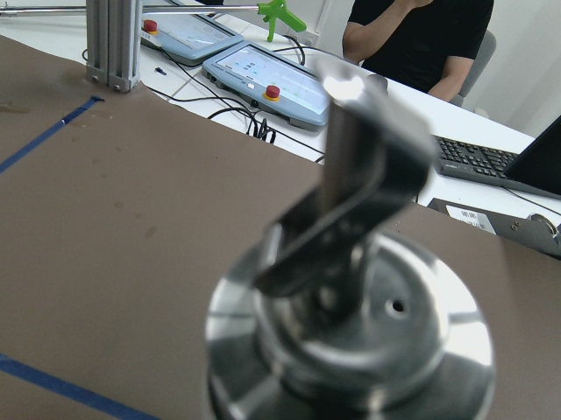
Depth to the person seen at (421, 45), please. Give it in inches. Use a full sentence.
Seen from the camera, the person seen at (421, 45) lies at a depth of 55.1 inches.
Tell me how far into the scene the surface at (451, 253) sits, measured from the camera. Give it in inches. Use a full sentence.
The estimated depth of the surface at (451, 253) from the camera is 21.4 inches.
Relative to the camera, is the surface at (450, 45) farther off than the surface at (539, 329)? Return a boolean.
true
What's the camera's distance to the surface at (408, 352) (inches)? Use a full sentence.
The surface at (408, 352) is at a depth of 5.4 inches.
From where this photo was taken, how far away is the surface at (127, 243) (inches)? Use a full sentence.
The range from the camera to the surface at (127, 243) is 16.0 inches.
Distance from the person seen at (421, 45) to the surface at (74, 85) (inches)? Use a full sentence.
A string stretched from the surface at (74, 85) to the person seen at (421, 45) would measure 47.4 inches.
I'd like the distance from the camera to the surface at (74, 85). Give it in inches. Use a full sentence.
The depth of the surface at (74, 85) is 22.1 inches.
